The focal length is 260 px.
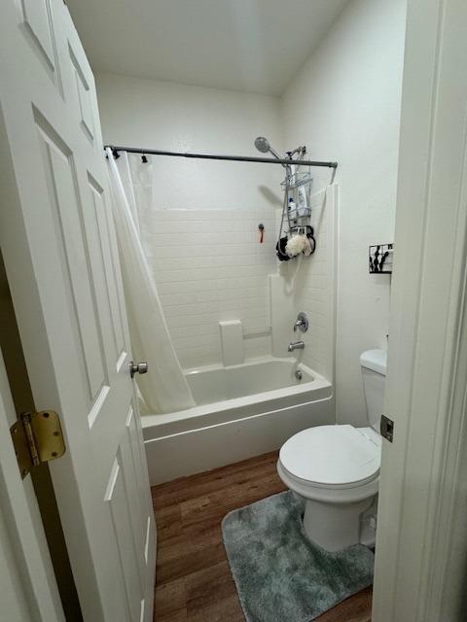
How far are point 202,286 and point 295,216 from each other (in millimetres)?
930

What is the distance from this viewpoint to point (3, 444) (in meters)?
0.30

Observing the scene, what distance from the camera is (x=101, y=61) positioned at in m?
1.68

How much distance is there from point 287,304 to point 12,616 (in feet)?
7.22

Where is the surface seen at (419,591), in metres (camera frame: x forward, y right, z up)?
(0.59, 0.43, -0.65)

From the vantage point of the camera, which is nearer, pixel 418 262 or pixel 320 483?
pixel 418 262

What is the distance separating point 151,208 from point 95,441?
1538mm

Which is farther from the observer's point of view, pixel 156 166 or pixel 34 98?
pixel 156 166

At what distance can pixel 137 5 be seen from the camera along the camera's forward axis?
52.6 inches

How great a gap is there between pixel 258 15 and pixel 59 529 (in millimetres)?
2305

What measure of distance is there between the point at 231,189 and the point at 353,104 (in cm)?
102

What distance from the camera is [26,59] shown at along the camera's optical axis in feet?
1.31

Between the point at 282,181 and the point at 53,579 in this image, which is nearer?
the point at 53,579

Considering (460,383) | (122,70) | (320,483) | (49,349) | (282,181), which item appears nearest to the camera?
(49,349)

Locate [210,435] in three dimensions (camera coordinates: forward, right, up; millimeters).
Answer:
(1606, -143, -784)

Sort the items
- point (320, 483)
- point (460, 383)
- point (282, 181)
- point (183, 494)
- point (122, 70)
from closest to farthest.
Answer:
point (460, 383) < point (320, 483) < point (183, 494) < point (122, 70) < point (282, 181)

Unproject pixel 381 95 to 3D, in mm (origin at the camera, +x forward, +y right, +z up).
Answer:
(1262, 731, 1061)

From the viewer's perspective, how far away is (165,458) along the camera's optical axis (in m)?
1.55

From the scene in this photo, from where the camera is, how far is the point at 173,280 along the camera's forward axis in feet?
6.95

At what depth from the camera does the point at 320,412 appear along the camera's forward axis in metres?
1.83

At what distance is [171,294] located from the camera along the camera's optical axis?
2.13 metres

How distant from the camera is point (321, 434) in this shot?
1.28 m

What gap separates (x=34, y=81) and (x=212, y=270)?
1.79 meters
